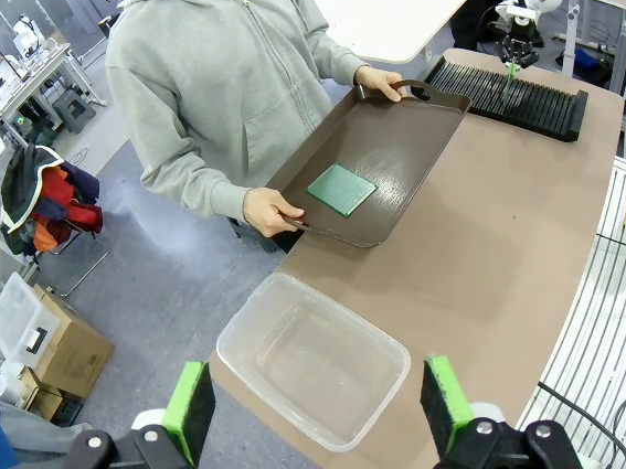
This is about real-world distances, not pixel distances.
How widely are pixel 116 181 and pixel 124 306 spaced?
1210 millimetres

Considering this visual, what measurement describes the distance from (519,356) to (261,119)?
2.269ft

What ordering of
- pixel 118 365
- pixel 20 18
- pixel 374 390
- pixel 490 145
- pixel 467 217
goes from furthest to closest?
pixel 20 18
pixel 118 365
pixel 490 145
pixel 467 217
pixel 374 390

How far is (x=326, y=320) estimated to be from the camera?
0.788 meters

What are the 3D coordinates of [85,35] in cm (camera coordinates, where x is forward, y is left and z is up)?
(509.9, 364.8, 320.8)

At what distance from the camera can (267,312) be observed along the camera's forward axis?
789mm

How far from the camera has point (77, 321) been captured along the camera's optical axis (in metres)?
1.824

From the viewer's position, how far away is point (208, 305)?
1.997 meters

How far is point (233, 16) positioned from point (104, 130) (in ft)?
11.305

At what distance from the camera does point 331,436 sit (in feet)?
2.059

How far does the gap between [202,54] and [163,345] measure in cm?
165.7

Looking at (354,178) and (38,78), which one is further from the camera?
(38,78)

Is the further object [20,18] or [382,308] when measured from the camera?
[20,18]

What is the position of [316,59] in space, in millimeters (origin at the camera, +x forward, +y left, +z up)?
(913, -7, 431)

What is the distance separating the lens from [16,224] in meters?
1.859

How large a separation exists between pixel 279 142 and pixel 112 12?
21.141 feet

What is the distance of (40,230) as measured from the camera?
2.048m

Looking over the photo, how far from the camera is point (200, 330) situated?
1.921m

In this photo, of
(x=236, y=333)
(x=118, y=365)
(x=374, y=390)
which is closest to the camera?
(x=374, y=390)

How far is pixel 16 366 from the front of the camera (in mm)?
1623

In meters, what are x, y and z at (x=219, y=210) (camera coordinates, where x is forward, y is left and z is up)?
(0.759, 0.182, 0.048)

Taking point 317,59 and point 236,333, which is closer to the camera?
point 236,333

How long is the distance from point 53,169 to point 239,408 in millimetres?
1708
